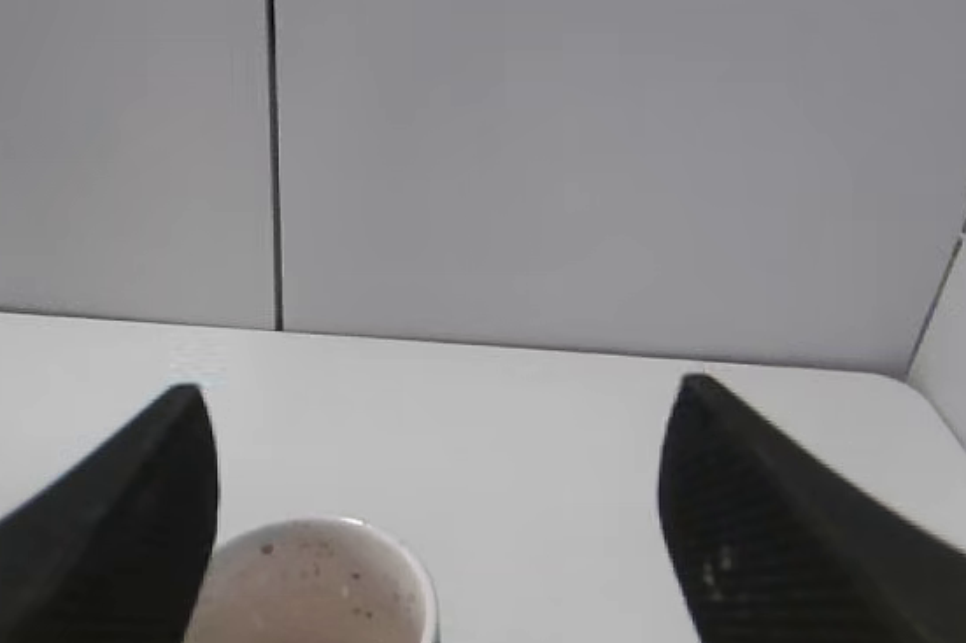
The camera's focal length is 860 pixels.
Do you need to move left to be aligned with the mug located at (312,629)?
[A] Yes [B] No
[A] Yes
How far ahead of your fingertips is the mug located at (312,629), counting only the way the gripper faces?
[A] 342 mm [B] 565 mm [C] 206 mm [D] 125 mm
[D] 125 mm
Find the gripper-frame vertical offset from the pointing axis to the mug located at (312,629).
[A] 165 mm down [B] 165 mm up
[A] 165 mm down
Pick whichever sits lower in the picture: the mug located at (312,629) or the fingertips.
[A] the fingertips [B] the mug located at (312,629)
[B] the mug located at (312,629)
